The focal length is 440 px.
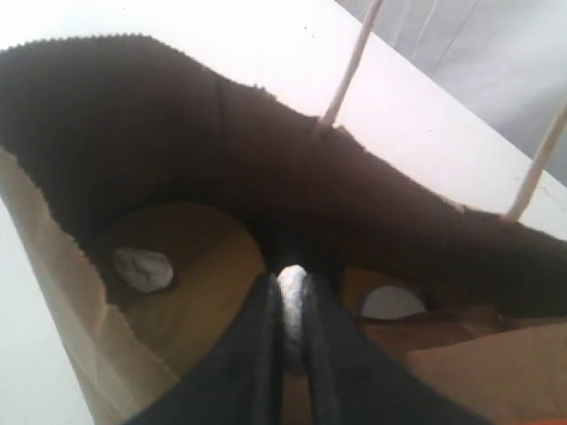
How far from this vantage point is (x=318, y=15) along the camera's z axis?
1.987 ft

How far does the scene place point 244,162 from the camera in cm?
19.2

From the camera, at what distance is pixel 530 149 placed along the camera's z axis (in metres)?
0.592

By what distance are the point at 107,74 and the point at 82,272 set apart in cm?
7.3

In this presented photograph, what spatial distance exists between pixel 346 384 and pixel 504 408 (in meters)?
0.107

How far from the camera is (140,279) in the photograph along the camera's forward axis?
21.1cm

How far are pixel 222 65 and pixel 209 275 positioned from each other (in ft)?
1.205

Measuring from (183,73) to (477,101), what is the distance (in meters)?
0.576

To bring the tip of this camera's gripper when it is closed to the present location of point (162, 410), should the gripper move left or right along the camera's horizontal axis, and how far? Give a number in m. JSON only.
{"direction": "left", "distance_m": 0.019}

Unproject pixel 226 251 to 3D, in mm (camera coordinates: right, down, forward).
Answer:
(-29, 30, 228)

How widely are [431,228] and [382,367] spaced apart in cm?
10.0

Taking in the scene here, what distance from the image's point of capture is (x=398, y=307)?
0.767 ft

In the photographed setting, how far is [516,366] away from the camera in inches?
5.71

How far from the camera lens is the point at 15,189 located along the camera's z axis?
0.423 feet

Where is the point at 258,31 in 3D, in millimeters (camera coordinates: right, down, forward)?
(-31, -211, 570)

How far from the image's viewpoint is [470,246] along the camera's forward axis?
0.522 feet

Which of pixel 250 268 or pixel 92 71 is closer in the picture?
pixel 92 71

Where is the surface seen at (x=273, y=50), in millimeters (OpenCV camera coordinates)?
(-12, -183, 556)

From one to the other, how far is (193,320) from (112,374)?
73 mm

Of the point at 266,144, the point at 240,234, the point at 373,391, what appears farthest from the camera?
the point at 240,234

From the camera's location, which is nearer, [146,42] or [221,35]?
[146,42]

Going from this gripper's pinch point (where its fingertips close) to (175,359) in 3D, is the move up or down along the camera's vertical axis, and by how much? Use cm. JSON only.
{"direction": "down", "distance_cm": 4.0}

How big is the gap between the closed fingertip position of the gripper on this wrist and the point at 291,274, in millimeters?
14

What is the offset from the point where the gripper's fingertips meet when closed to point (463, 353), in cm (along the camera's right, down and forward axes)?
(5.9, 2.0, 2.7)

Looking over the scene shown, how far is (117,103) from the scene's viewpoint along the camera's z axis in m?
0.164

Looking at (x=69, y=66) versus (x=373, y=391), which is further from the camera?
(x=69, y=66)

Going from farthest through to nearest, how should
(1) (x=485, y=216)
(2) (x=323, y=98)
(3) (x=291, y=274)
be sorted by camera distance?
(2) (x=323, y=98) > (1) (x=485, y=216) > (3) (x=291, y=274)
